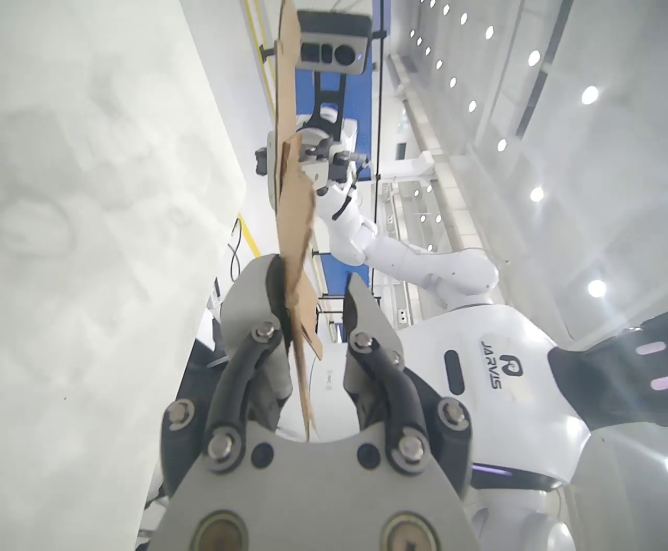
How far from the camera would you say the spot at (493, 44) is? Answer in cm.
roughly 394.5 cm
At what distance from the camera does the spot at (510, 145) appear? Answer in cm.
roughly 416.7 cm
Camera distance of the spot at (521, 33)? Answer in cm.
roughly 343.2 cm
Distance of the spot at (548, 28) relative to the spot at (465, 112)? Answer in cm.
roughly 200.3 cm
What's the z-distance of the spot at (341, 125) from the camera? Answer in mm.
roughly 282 mm
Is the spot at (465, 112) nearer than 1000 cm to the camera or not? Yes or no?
yes
